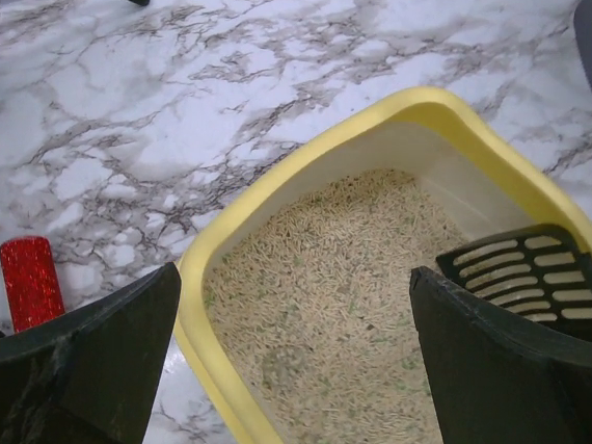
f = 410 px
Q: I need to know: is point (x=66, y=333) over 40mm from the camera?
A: yes
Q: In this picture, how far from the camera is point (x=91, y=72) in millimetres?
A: 461
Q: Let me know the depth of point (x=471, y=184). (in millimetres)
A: 333
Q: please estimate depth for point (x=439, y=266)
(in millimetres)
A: 350
